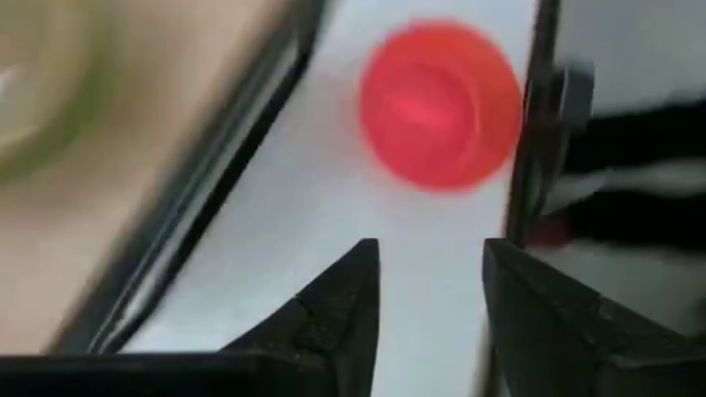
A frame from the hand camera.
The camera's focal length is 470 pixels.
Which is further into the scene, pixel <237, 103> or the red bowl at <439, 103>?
red bowl at <439, 103>
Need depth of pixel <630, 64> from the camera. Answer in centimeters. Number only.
154.2
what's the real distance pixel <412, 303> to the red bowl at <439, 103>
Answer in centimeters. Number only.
16.6
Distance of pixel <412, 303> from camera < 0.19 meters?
No.
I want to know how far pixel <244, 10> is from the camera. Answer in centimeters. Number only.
21.9
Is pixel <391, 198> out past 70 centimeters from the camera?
No.
